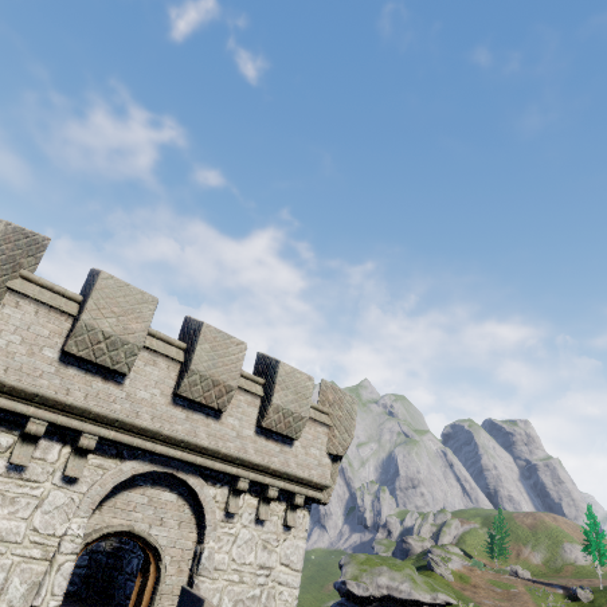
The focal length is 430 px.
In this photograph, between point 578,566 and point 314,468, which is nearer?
point 314,468

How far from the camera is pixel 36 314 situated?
26.6ft

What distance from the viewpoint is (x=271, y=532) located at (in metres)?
11.1

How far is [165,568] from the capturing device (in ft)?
29.9

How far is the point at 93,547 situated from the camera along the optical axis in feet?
48.7

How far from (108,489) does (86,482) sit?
45 cm

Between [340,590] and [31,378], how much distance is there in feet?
177

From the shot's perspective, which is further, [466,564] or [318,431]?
[466,564]

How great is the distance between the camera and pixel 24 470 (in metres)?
7.66

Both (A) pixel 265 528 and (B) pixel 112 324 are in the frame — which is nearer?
(B) pixel 112 324

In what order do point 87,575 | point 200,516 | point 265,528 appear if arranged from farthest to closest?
1. point 87,575
2. point 265,528
3. point 200,516

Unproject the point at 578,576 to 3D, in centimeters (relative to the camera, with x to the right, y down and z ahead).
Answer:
(4282, 4323, 6725)

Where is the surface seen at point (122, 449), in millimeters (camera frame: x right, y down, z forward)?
(-3964, 3231, 8998)

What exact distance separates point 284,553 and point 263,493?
5.95 feet

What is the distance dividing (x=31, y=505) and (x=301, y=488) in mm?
6639

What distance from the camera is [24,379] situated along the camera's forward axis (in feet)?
25.2

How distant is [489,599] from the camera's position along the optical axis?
167ft

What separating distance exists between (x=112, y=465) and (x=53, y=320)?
10.8 ft

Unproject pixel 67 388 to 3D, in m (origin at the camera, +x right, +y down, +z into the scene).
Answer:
(-4.66, 1.72, 8.13)

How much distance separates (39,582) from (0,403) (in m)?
3.38

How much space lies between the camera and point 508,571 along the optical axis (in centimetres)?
6347

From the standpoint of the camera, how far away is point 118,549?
1527cm

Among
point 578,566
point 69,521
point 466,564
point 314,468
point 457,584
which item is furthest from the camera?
point 578,566
